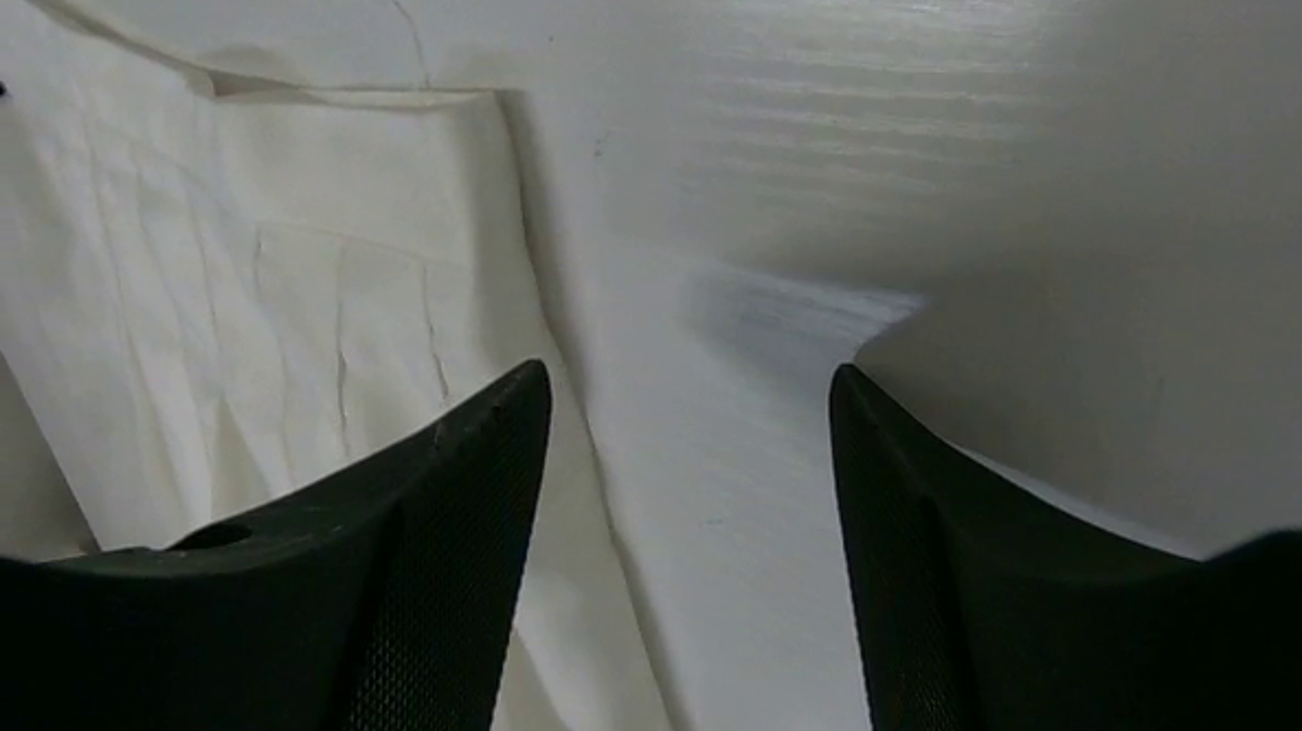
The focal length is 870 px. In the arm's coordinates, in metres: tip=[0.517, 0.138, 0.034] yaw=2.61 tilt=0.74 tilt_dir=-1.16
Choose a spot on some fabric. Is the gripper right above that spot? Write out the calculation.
Fabric: at (255, 286)
Where the gripper would land: (750, 339)
Offset right in the picture ≈ -0.184 m
Offset up in the picture ≈ -0.041 m (measured parallel to the ground, though from here the point appears above the landing spot)
Picture right, in the arm's axes = (cos(yaw), sin(yaw)) = (cos(2.61), sin(2.61)) = (-0.862, 0.507)
Picture up, in the arm's axes = (-sin(yaw), cos(yaw)) = (-0.507, -0.862)
Move = offset right × picture right + offset up × picture up = -0.184 × (-0.862, 0.507) + (-0.041) × (-0.507, -0.862) = (0.179, -0.058) m
Goal = tip + move = (0.517, 0.138) + (0.179, -0.058) = (0.696, 0.080) m
Distance to move = √(0.179² + (-0.058)²) = 0.188 m
Lined up (within 0.02 m)? 0.188 ≥ 0.02, so no
